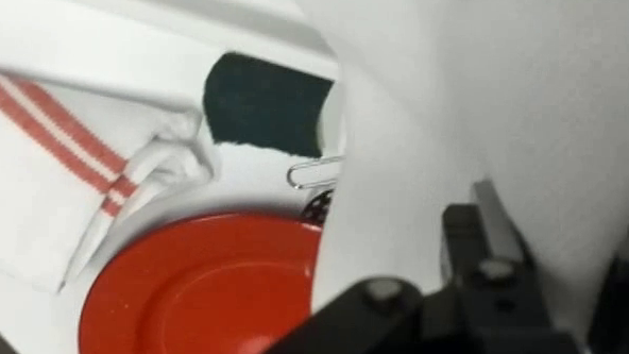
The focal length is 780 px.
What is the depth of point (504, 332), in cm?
10.6
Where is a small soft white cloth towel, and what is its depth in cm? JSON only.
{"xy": [18, 162], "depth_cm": 42.2}
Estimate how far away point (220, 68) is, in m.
0.42
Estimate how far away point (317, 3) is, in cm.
16.8
